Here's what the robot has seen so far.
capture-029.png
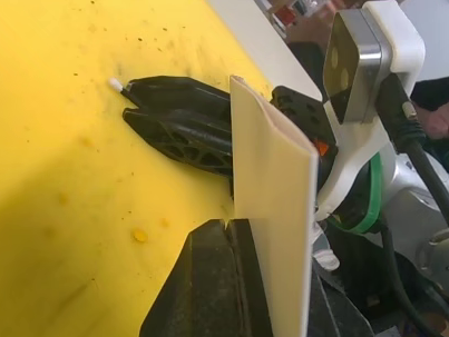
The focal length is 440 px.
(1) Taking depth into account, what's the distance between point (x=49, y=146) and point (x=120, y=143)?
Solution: Around 38 mm, point to point.
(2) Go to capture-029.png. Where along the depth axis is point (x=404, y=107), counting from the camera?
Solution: About 172 mm.
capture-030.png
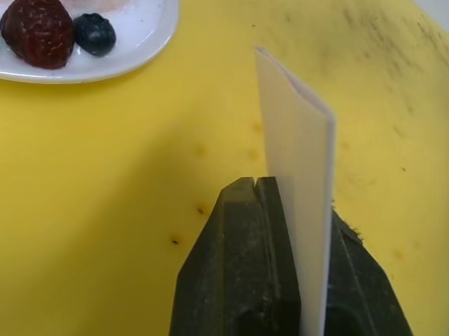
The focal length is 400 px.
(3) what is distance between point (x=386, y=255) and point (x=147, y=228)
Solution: Looks like 106 mm.
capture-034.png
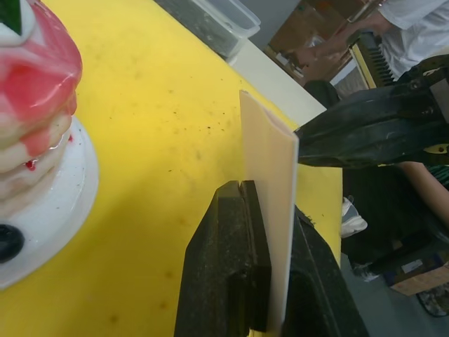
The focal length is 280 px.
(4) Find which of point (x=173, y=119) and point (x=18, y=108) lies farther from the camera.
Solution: Point (x=173, y=119) is the more distant one.
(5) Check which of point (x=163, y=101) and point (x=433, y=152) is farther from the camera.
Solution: Point (x=163, y=101), by depth.
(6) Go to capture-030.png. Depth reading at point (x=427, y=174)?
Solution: I'd estimate 212 mm.
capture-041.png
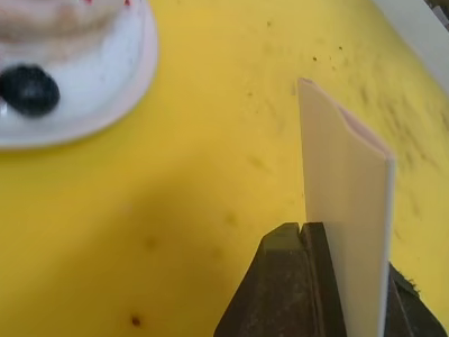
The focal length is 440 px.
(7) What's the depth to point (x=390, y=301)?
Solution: About 63 mm from the camera.
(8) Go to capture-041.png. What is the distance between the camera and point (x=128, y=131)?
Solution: About 147 mm from the camera.
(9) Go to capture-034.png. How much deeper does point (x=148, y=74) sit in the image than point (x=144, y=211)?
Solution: Point (x=148, y=74) sits 88 mm further back.
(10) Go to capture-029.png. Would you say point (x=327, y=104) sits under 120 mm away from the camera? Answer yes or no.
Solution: no
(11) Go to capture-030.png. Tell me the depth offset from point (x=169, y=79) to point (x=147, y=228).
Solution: That's about -36 mm.
